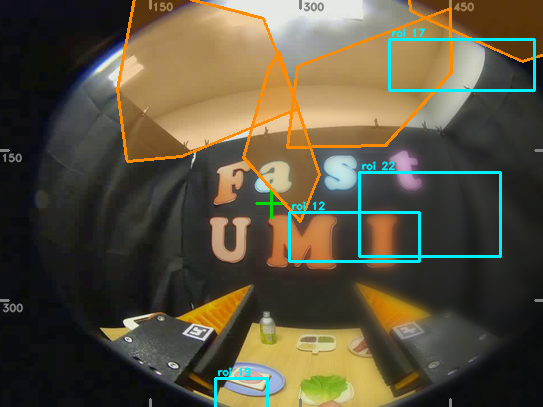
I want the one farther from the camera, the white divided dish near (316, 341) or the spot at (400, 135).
spot at (400, 135)
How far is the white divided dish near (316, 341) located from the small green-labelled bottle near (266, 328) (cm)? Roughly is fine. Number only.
22
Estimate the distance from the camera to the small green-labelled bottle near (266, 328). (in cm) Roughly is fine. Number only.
56
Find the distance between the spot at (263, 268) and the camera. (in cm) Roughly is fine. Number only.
97
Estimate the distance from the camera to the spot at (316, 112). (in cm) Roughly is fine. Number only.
176
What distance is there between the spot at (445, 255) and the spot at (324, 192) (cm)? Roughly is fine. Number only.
80
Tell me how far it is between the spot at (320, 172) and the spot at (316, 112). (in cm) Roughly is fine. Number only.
119
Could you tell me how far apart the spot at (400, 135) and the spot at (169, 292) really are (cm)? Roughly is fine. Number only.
201
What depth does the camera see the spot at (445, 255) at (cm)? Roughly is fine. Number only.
61
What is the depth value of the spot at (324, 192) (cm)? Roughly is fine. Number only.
99
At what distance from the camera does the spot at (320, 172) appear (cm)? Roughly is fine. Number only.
104
